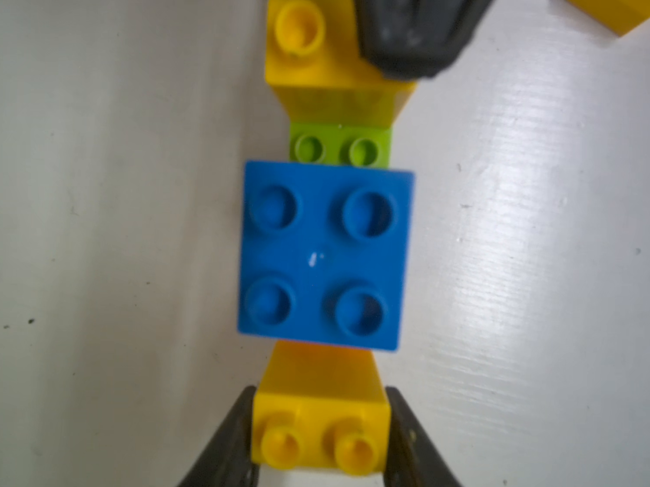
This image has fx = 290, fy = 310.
point (474, 304) distance from viewpoint (m) = 0.147
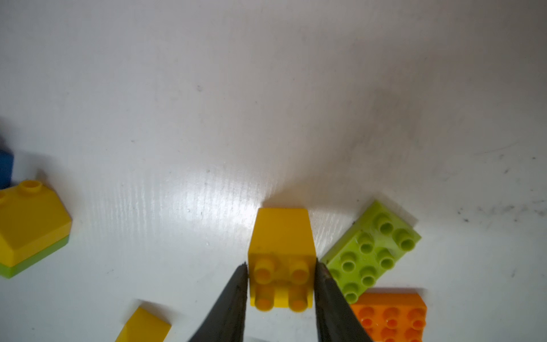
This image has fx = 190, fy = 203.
point (302, 293) distance from viewpoint (m) = 0.090
